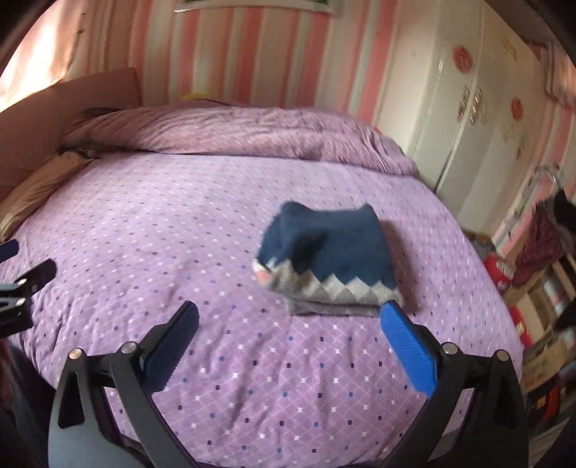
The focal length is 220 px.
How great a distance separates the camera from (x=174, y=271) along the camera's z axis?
1.336ft

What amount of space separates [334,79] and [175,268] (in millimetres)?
1782

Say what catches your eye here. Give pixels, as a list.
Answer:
- white wardrobe (475, 118)

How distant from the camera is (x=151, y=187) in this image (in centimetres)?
64.3

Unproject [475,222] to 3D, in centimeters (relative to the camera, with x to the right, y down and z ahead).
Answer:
(175.3, -13.6, 153.8)

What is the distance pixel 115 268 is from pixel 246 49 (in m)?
1.780

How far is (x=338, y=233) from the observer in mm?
447

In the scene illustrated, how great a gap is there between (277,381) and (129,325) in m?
0.268

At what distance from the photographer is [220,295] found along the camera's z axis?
1.265 feet

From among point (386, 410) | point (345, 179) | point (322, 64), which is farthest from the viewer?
point (322, 64)

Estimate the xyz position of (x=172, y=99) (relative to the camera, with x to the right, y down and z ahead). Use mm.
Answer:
(-1017, -1210, 1480)

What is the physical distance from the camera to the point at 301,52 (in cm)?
128.7

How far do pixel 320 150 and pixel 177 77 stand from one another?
1.513 metres

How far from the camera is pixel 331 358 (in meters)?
0.314

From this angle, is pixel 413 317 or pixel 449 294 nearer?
pixel 413 317

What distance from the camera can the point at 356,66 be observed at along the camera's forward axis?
1.337 metres

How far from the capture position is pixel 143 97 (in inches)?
55.63

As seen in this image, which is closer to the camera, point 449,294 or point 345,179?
point 449,294
